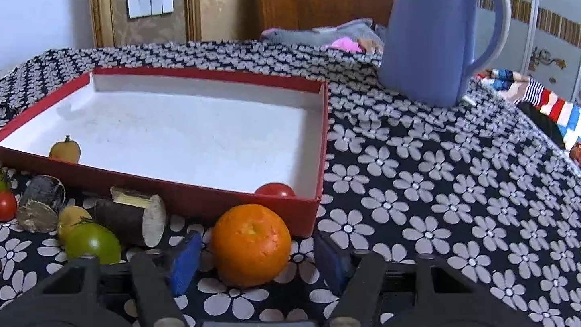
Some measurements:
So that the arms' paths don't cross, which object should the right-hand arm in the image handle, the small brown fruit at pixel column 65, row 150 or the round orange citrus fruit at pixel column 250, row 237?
the round orange citrus fruit
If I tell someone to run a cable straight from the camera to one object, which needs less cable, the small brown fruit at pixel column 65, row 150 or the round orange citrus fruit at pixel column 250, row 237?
the round orange citrus fruit
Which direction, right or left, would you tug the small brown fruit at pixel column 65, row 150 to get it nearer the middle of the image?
right
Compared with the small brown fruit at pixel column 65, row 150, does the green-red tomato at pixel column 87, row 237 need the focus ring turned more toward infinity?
no
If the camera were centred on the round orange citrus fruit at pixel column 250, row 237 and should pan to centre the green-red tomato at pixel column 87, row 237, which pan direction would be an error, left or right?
right
